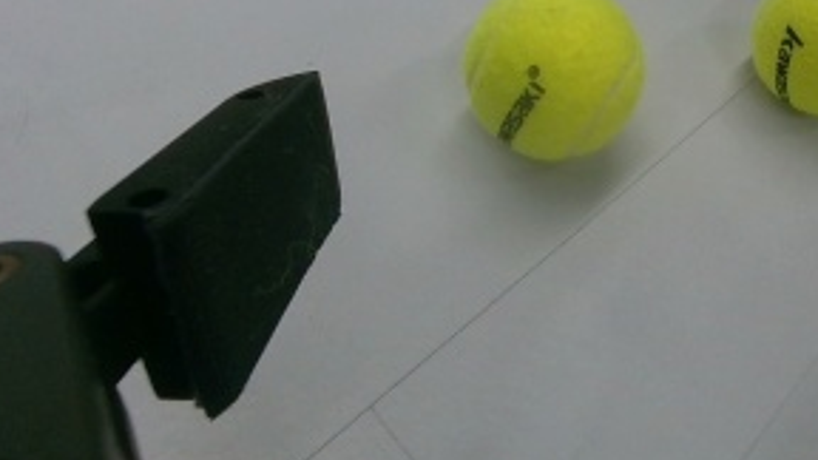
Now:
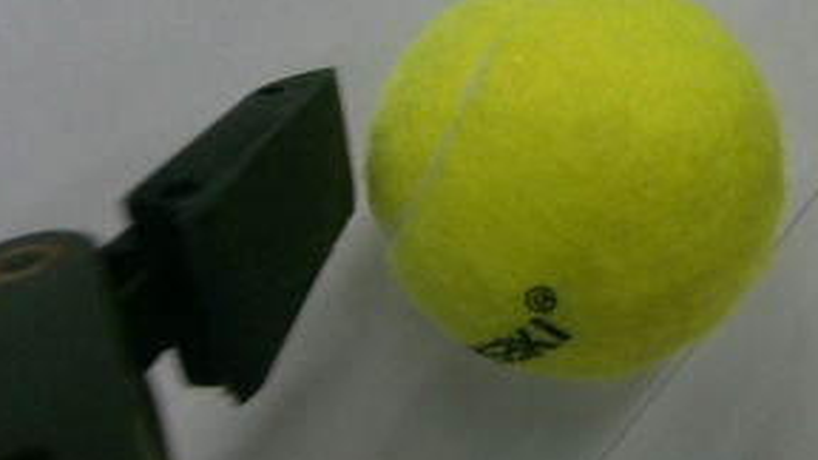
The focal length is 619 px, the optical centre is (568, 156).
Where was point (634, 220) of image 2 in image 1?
[567, 39]
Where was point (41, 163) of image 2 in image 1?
hidden
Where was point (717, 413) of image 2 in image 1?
[634, 220]
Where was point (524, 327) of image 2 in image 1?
[526, 88]
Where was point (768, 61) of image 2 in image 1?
[667, 67]
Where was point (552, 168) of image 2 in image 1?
[538, 22]
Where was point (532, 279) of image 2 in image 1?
[530, 62]
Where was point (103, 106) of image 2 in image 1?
[332, 66]
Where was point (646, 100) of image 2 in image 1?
[573, 4]
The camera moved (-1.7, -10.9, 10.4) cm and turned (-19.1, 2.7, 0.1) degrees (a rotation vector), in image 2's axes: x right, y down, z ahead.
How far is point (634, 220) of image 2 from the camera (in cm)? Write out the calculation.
Same point in image 1: (567, 39)
Lens distortion: small
With the camera's turn undone = (567, 39) rotated by (19.1, -2.7, -0.1) degrees = (535, -199)
Parallax in y = -199 − 220 = -419 px
Pixels from centre = -199 − 156 = -355 px
Depth = (focal length × move down − pixels from centre × move ahead) ÷ parallax = (619 × (-10.9) − (-355) × 10.4) ÷ (-419) = (-6747.1 − (-3692)) ÷ (-419) = -3055.1 ÷ (-419) = 7.3 cm
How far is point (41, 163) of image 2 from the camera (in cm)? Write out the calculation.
Same point in image 1: hidden, so can't triangulate
Depth ≈ 11.7 cm
